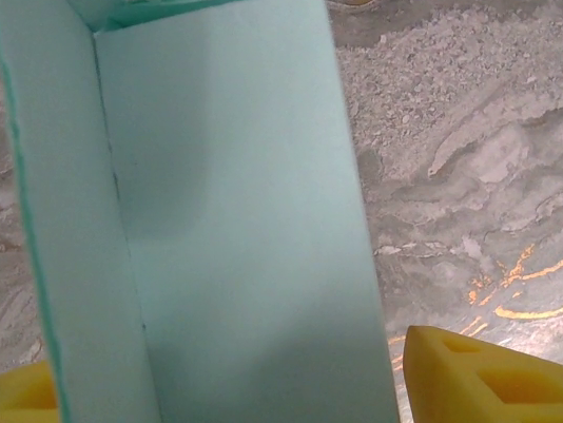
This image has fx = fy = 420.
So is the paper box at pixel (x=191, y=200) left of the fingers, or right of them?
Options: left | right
left
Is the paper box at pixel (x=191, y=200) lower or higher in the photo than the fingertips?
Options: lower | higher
higher
